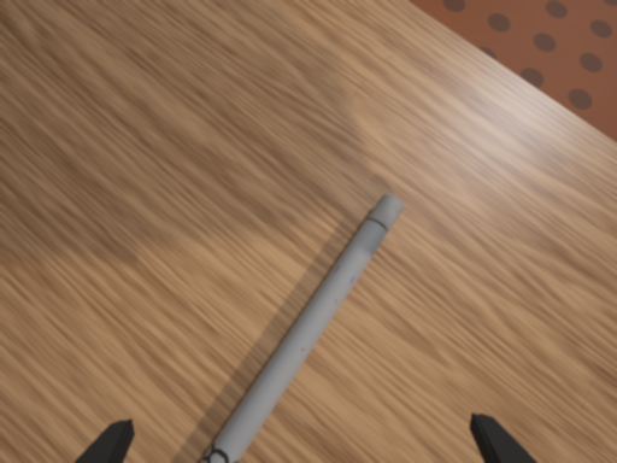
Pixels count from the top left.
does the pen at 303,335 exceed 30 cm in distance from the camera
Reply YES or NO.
NO.
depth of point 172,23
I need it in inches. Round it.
7 in.
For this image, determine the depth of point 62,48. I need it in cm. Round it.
17 cm.
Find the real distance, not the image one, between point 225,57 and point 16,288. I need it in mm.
111 mm.
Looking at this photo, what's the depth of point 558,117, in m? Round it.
0.18 m.
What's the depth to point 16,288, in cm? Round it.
14 cm.
